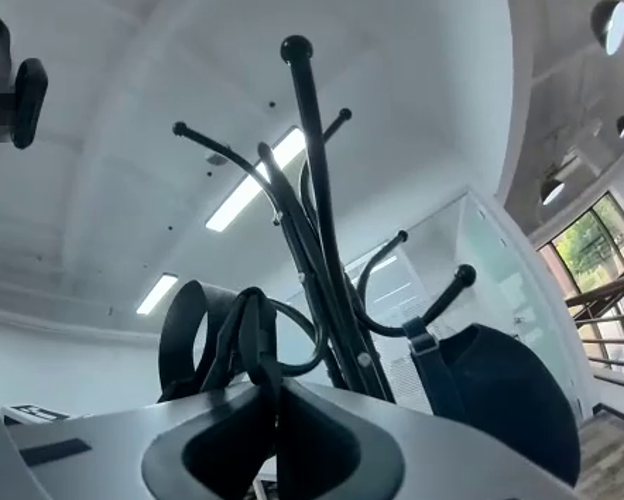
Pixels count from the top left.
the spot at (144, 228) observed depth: 2537 millimetres.
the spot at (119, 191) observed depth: 1996 millimetres.
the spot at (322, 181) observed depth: 156 millimetres.
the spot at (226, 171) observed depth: 2481 millimetres.
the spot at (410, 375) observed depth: 1788 millimetres.
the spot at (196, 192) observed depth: 2528 millimetres.
